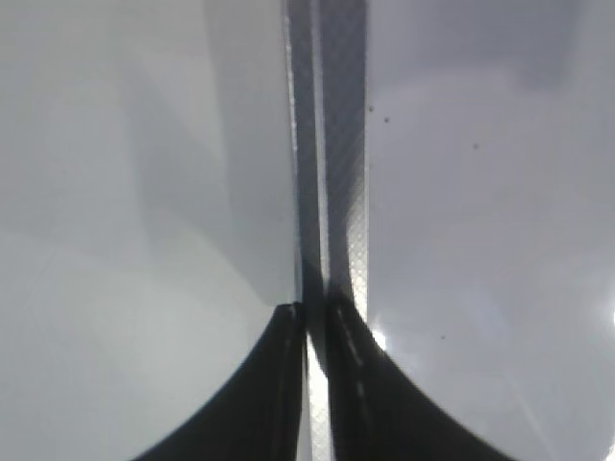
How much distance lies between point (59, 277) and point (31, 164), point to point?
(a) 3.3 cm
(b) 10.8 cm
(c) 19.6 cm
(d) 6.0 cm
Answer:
(a)
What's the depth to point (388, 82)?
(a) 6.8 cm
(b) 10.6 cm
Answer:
(b)
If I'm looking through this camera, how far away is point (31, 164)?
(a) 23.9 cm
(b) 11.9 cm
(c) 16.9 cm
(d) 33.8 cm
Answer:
(b)
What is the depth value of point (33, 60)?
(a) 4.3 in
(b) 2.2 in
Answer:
(a)
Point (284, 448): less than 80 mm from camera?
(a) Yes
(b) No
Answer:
(a)
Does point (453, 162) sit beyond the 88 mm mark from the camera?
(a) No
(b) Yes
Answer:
(b)
